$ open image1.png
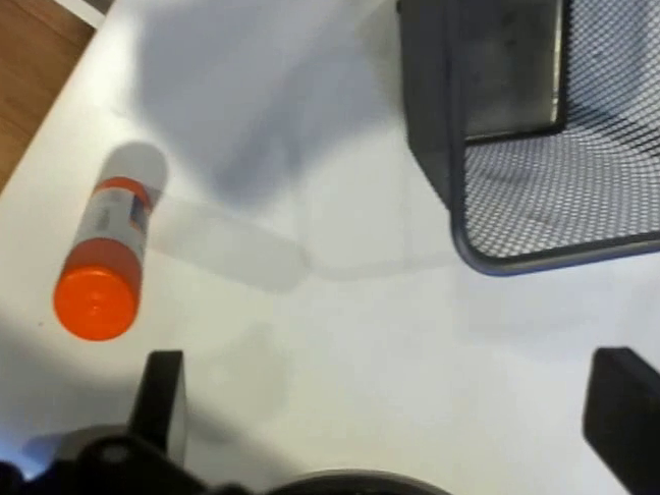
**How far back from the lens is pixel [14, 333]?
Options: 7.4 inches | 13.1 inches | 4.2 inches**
13.1 inches

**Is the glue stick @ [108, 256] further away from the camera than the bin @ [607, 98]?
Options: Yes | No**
No

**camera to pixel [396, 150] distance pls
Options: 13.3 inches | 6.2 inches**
13.3 inches

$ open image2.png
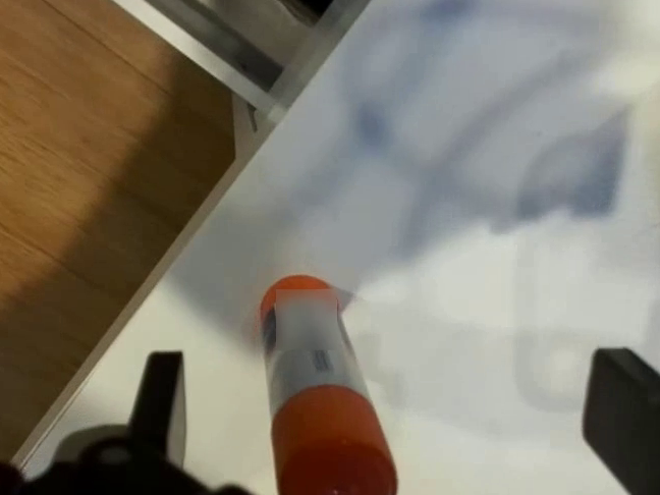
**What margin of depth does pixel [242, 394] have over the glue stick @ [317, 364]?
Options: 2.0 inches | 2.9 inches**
2.9 inches

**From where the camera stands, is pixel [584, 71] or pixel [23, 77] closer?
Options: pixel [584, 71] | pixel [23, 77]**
pixel [584, 71]

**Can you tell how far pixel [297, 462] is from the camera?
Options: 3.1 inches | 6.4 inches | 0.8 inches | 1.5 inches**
6.4 inches

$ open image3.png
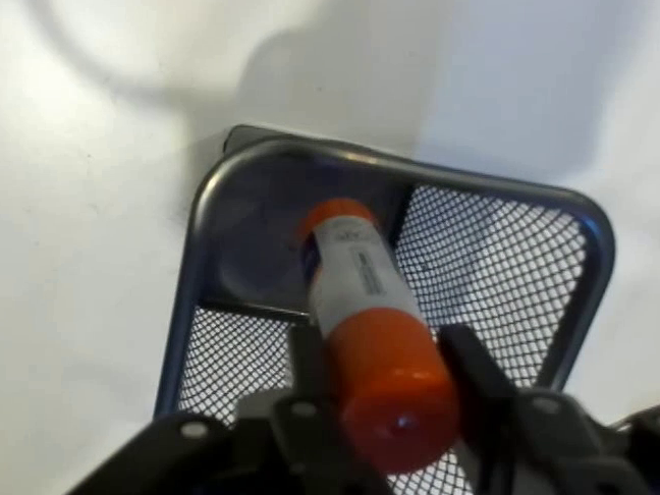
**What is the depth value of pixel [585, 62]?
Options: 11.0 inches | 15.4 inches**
11.0 inches

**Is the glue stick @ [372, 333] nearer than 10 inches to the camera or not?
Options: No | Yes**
Yes

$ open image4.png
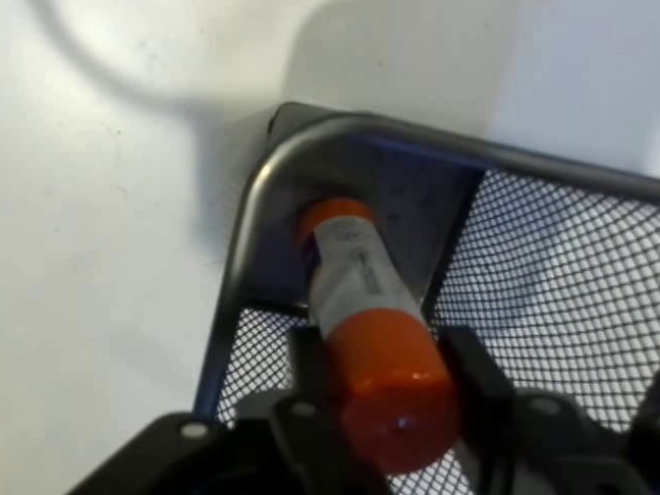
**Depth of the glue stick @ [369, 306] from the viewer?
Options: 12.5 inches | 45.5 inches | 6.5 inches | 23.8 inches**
6.5 inches

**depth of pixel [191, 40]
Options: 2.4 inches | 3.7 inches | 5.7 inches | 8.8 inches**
8.8 inches

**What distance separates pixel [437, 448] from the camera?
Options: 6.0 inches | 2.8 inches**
6.0 inches

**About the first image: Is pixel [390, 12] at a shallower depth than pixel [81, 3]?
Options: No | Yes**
Yes

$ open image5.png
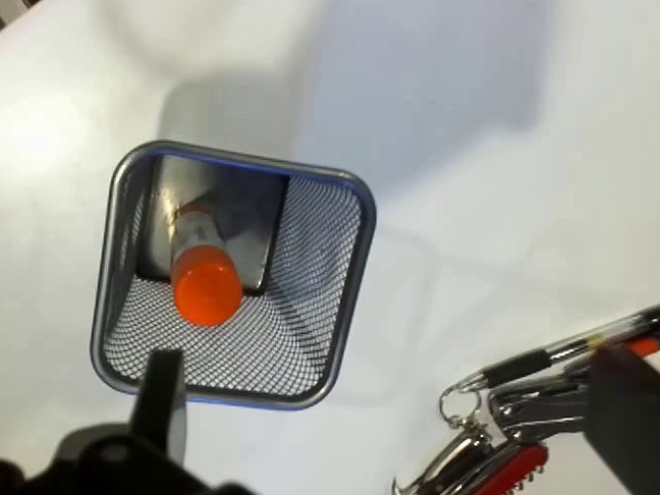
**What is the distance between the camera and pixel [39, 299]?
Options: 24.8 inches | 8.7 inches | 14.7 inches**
14.7 inches

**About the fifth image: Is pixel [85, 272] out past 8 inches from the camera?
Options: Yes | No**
Yes

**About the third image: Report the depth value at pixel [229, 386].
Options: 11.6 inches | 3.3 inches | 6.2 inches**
11.6 inches

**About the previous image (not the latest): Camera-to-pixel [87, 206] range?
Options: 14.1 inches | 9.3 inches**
9.3 inches

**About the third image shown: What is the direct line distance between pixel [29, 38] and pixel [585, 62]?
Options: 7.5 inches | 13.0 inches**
7.5 inches

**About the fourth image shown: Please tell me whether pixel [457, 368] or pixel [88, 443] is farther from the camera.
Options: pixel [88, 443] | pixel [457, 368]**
pixel [88, 443]

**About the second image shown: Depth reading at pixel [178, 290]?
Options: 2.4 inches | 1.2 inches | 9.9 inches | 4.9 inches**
9.9 inches

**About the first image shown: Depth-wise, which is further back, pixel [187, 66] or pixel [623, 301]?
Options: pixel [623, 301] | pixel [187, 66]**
pixel [623, 301]

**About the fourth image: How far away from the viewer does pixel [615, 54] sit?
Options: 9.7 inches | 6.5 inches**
9.7 inches

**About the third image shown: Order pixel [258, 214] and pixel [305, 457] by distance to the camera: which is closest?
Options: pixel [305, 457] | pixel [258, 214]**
pixel [305, 457]

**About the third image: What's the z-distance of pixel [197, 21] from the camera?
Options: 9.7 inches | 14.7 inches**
9.7 inches

